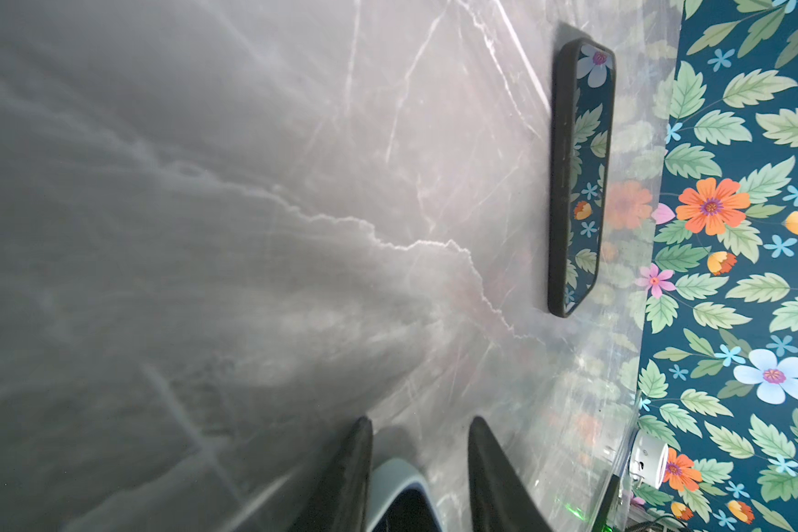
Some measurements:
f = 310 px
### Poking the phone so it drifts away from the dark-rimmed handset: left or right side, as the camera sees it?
right

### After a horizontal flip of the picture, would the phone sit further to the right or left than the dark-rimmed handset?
right

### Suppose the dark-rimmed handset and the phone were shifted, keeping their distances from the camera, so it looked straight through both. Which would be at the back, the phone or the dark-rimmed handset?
the dark-rimmed handset

